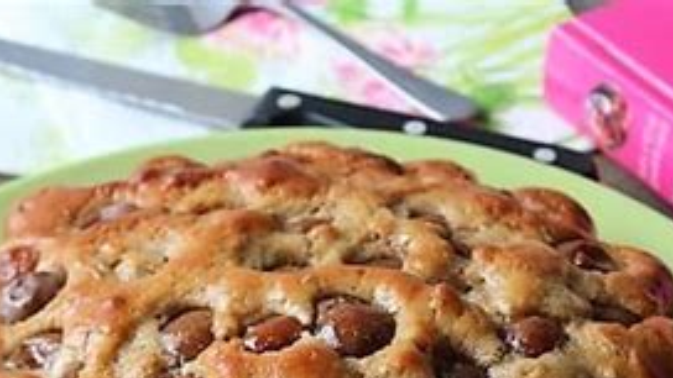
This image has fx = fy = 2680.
which one closer to camera, the knife at pixel (233, 102) or the point at (241, 268)? Return JSON.
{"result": "point at (241, 268)"}
which one closer to camera, the black knife handle at pixel (402, 124) or the point at (30, 263)? Return JSON.
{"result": "point at (30, 263)"}
which one closer to camera, the point at (617, 169) or the point at (476, 366)? Return JSON.
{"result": "point at (476, 366)"}
How far does the black knife handle at pixel (402, 124) sit from the knife at pixel (233, 102)? (in centimetres) A rough figure will do. Return JSON.
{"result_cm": 7}
What is the true 3D distance from the point at (241, 268) to the point at (617, 169)? (in centimetres) A rough figure will do. Return JSON.
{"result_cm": 22}
What is the true 3D distance from the point at (30, 263) to the point at (476, 366)? (in centimetres) A rough figure will do. Return JSON.
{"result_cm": 13}
